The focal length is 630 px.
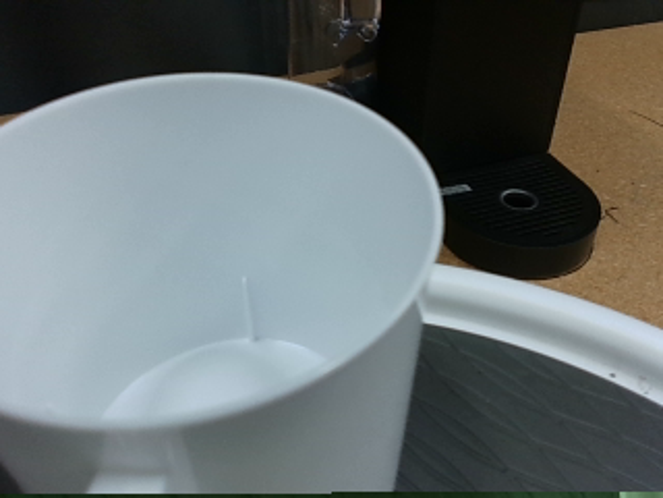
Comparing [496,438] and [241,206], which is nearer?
[241,206]

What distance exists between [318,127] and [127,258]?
1.89 inches

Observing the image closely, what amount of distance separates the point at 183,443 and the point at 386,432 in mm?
35

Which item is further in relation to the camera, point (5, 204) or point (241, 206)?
point (241, 206)

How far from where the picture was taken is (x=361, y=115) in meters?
0.105

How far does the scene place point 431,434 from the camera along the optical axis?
153 mm

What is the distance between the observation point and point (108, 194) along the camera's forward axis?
118mm

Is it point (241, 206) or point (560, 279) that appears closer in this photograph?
point (241, 206)

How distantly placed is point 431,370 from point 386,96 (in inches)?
15.34

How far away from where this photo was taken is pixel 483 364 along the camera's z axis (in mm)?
167

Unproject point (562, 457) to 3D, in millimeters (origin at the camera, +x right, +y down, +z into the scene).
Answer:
(51, 48, 148)

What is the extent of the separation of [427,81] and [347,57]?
78 mm

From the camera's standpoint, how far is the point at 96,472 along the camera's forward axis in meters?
0.069

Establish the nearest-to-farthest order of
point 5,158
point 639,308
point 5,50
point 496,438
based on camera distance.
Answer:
1. point 5,158
2. point 496,438
3. point 639,308
4. point 5,50

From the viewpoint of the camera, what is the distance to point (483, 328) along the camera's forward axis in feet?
0.573

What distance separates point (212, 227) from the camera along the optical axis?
13.3cm

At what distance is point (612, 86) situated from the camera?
2.285ft

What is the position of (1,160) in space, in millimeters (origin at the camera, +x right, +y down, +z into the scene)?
(-53, -14, 100)

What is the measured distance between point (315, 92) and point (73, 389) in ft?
0.246

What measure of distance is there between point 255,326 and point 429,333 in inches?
2.00

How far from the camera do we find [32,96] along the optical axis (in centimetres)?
65.4

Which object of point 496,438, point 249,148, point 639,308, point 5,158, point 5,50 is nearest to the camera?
point 5,158

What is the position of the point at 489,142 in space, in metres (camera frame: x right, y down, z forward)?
(0.117, -0.084, 0.502)
